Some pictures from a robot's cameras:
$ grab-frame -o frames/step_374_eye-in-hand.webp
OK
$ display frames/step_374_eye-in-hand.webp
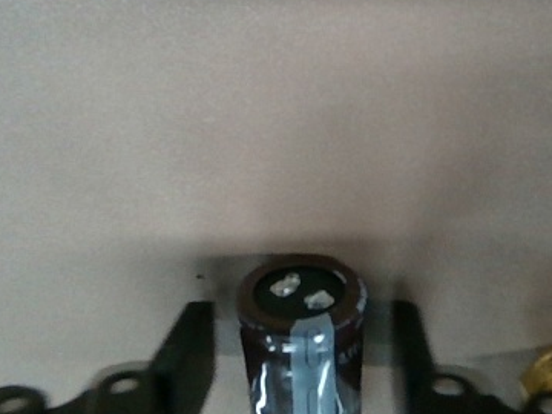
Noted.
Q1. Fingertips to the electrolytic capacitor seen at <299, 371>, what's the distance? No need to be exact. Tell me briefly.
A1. 4cm.

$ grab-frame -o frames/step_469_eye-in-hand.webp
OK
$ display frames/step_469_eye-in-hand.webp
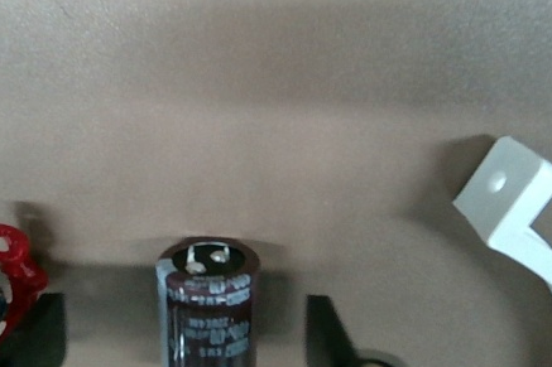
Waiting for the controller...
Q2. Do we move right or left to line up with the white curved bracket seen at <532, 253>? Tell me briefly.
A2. Easy: right.

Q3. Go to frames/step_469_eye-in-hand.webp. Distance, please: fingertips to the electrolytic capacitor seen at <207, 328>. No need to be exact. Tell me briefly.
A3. Something like 3cm.

